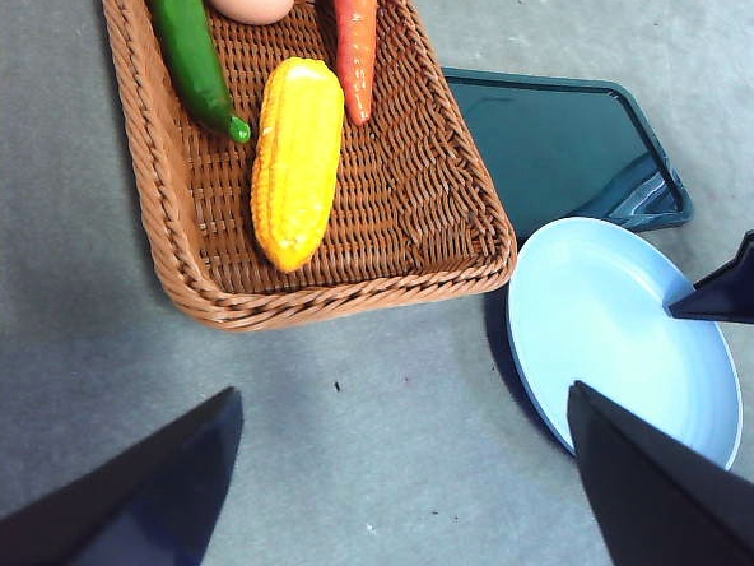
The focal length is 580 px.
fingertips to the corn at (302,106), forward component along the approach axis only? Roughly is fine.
23 cm

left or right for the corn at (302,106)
left

